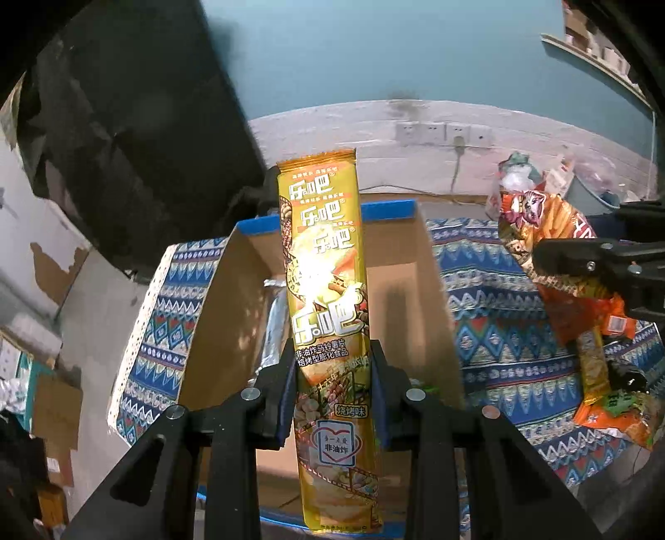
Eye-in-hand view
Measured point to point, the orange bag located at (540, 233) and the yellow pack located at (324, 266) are 118 mm apart.
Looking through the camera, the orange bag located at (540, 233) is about 102 mm away.
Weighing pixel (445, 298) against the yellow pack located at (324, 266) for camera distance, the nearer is the yellow pack located at (324, 266).
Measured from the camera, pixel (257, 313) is 338 mm away.
